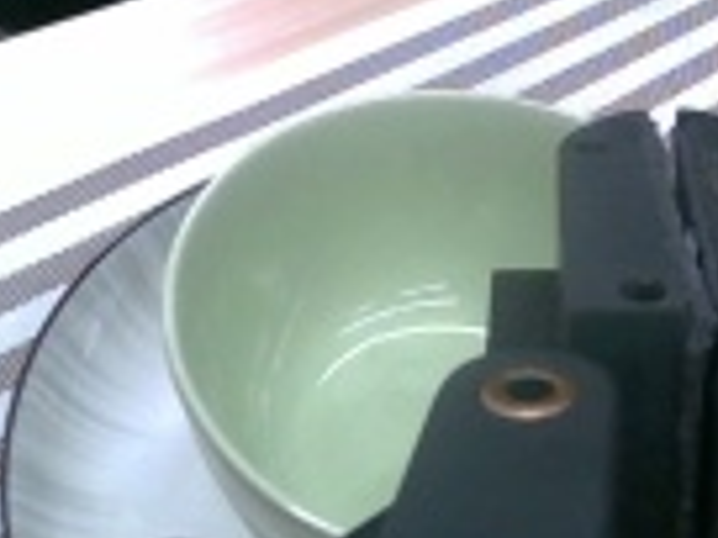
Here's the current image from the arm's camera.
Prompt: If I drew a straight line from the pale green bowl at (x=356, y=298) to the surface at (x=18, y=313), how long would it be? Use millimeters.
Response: 90 millimeters

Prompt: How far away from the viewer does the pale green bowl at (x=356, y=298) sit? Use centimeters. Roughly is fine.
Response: 28 centimeters

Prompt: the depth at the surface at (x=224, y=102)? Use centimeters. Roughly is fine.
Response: 38 centimeters

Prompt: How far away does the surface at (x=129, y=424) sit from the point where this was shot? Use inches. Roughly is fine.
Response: 11 inches

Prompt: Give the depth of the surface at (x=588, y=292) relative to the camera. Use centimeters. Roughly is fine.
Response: 7 centimeters

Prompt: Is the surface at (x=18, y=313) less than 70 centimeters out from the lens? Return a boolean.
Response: true

